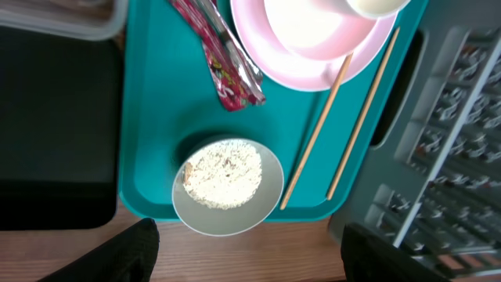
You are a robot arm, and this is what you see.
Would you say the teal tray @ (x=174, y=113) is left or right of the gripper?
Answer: Left!
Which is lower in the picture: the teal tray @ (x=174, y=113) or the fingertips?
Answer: The fingertips are lower in the picture.
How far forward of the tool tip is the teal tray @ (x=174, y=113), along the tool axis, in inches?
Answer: Roughly 7.2 in ahead of the tips.
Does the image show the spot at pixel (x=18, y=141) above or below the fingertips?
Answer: In the image, the spot at pixel (x=18, y=141) is above the fingertips.
